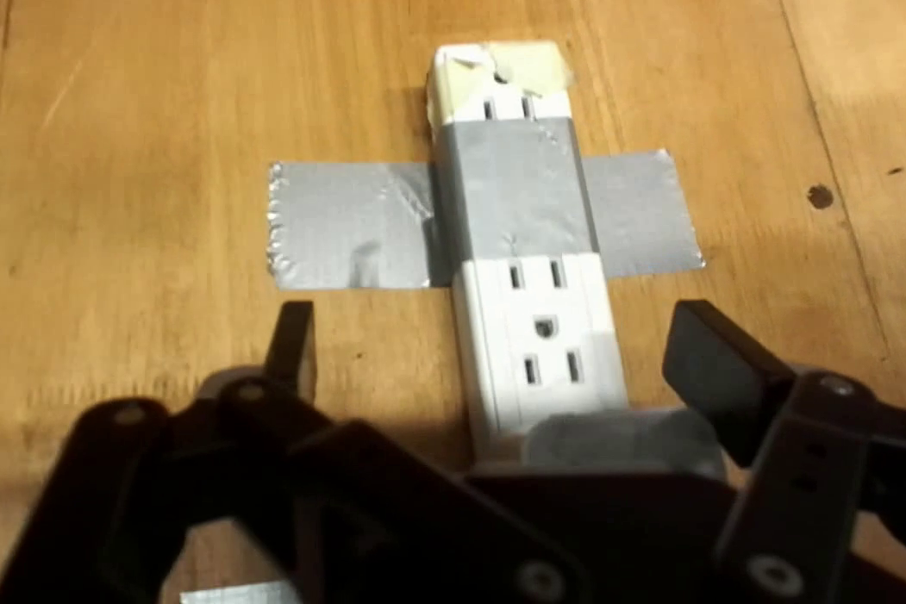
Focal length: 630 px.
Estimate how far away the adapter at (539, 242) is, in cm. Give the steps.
Real size ≈ 4.7 cm
Edges: (450, 259), (595, 233)
Size in the image = sqrt((595 - 450)^2 + (259 - 233)^2) = 147 px
Depth = focal length * real size / size in the image = 630 * 4.7 / 147 = 20.1 cm
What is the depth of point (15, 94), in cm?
23.5
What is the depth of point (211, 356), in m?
0.211
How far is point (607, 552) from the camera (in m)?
0.080
